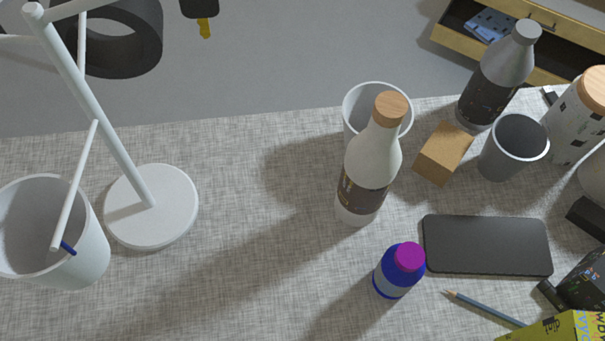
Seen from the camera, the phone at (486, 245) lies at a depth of 61.2 centimetres.
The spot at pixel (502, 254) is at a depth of 60.8 centimetres.
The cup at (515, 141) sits 65.2 centimetres from the camera.
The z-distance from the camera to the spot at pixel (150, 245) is 59.0 centimetres.
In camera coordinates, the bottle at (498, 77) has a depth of 59.8 centimetres.
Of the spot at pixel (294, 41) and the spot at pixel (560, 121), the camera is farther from the spot at pixel (294, 41).
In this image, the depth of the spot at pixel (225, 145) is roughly 67.4 centimetres.
